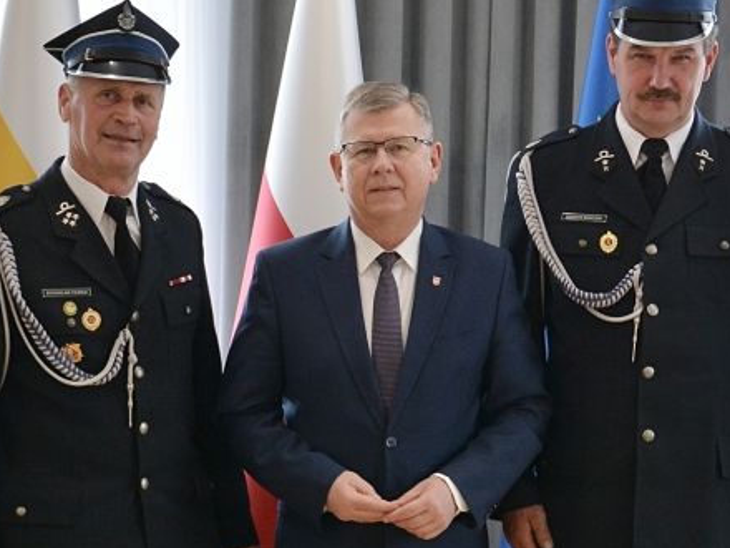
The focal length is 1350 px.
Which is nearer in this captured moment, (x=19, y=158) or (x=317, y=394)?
(x=317, y=394)

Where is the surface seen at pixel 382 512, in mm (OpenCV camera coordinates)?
(27, 367, 2083)

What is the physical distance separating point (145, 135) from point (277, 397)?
479 mm

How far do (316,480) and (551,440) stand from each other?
45 cm

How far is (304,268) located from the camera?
2.26 meters

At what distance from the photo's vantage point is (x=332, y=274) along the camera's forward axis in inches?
88.1

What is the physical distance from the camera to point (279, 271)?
226cm

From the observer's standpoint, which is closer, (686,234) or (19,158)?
(686,234)

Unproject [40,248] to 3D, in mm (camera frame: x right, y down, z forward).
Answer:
(-507, -40, 2142)

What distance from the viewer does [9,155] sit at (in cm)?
277

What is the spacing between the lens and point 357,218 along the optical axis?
2254 millimetres

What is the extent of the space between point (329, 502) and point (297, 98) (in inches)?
43.1

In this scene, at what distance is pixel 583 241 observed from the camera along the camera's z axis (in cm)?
229

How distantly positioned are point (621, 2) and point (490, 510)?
887 mm

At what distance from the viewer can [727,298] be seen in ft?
7.37

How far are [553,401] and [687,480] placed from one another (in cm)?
26

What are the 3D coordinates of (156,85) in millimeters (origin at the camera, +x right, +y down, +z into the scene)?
(-339, -307, 2225)

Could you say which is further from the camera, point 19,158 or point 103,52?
point 19,158

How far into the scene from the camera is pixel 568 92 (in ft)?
10.3

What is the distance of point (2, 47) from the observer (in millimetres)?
2805

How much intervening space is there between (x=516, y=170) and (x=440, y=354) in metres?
0.41
